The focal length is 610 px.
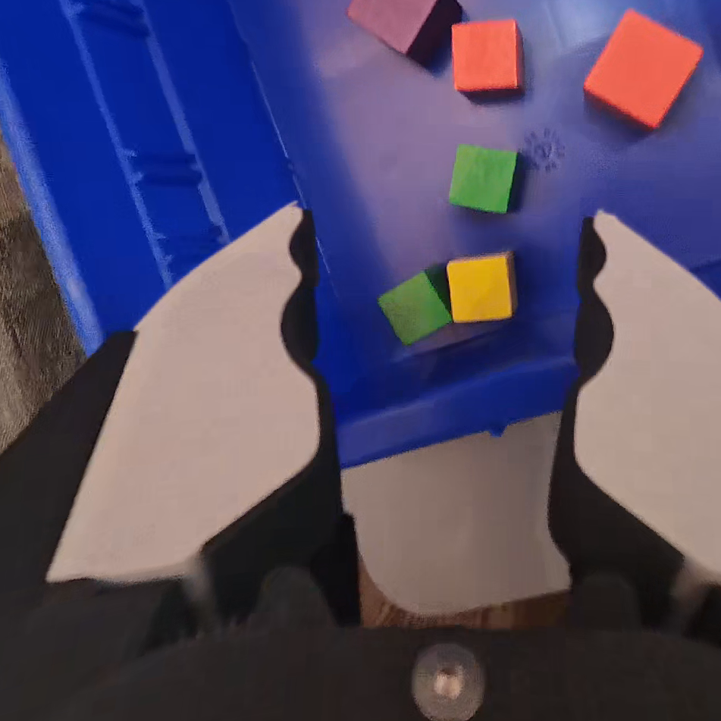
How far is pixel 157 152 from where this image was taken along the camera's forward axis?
176 mm

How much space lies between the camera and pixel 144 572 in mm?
69

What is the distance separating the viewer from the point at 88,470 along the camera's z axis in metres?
0.08

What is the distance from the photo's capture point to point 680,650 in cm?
5.3

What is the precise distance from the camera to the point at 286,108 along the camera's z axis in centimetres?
22.3

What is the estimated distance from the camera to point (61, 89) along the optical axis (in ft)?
0.51

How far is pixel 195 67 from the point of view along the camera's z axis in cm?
19.6

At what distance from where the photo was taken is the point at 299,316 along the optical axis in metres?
0.10

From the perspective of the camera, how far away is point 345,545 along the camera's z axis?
25.8 cm
